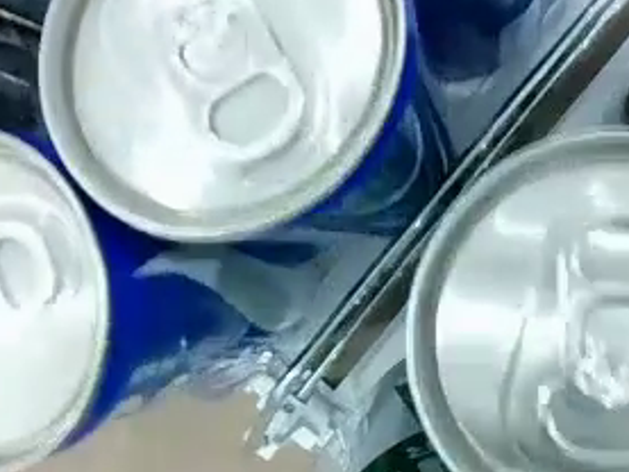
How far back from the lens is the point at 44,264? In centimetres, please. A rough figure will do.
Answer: around 11 cm
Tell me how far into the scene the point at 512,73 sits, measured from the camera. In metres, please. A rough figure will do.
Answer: around 0.22 m
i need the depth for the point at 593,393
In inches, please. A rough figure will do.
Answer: around 4 in
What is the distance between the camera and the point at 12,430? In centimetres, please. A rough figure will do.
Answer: around 11 cm
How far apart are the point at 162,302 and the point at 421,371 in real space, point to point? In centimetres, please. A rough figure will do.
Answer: around 4 cm
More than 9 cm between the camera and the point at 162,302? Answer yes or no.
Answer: yes
